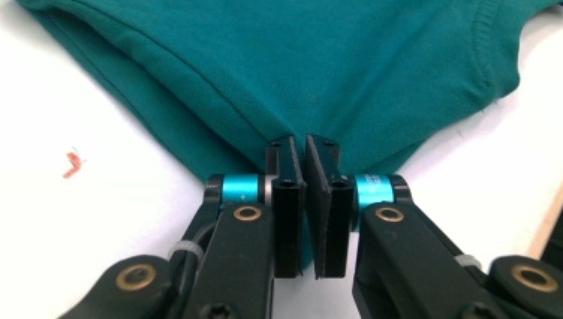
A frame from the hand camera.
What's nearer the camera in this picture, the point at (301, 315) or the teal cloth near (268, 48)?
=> the point at (301, 315)
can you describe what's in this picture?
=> a black two-fingered gripper with shiny blue parts reaches in from the bottom of the view, its flat jaws close together at the edge of a teal piece of fabric. the fabric lies on a white surface, with a small orange-red scrap off to the left.
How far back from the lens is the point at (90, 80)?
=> 141 millimetres
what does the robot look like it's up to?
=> it seems to be gripping or handling a piece of fabric.
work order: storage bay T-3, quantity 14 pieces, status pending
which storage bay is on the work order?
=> the work order lists storage bay T-3.
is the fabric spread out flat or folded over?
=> folded over in places
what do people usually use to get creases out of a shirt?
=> an iron or a steamer
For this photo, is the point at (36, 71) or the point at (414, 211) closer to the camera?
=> the point at (414, 211)
